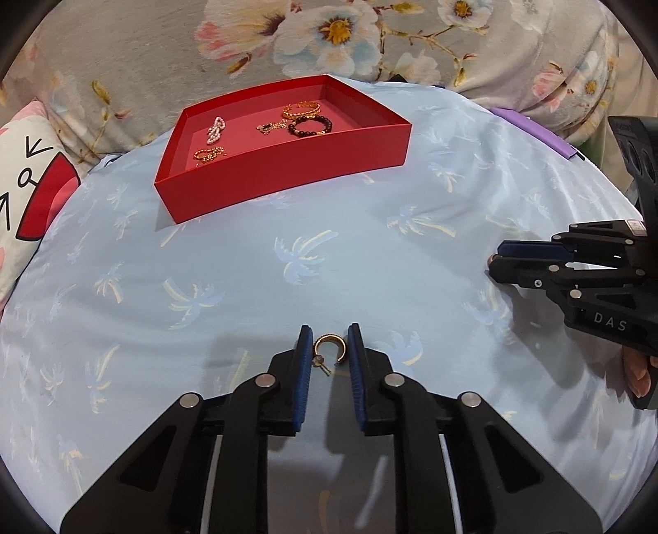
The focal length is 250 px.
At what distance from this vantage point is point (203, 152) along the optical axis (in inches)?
10.93

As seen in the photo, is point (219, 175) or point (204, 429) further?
point (219, 175)

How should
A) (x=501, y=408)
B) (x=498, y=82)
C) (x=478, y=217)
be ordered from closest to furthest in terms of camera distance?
(x=501, y=408) < (x=478, y=217) < (x=498, y=82)

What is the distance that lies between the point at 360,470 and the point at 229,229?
0.18 metres

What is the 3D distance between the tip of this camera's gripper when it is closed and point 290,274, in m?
0.05

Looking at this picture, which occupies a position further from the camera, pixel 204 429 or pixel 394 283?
pixel 394 283

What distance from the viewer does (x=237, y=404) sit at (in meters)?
0.06

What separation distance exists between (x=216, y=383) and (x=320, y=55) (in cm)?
54.7

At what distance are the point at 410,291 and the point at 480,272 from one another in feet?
0.18

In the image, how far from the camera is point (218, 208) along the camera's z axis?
0.21 meters

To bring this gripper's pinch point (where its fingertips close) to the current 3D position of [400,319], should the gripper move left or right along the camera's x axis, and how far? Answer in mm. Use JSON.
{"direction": "right", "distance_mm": 40}

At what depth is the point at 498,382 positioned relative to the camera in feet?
0.33

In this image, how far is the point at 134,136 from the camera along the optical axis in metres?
0.36

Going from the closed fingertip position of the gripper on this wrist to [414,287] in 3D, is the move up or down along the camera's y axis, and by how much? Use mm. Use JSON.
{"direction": "up", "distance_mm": 22}

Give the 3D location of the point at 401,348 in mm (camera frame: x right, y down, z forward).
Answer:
(37, 42, 122)

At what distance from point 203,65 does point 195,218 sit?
365mm

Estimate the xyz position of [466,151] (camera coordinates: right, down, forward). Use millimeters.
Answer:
(186, -154, 279)

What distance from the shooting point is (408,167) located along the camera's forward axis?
242 mm

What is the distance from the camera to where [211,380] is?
0.11 metres

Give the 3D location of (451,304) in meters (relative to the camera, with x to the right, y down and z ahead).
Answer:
(0.073, 0.023, 0.136)

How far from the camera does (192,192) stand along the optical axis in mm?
184

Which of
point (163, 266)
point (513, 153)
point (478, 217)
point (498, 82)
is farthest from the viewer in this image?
point (498, 82)

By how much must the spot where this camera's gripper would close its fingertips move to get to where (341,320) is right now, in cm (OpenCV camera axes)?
(0.7, -0.5, 0.4)

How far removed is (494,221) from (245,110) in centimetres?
38.4

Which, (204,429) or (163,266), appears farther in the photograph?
(163,266)

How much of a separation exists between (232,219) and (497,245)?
216 millimetres

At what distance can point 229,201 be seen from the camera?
20.6 centimetres
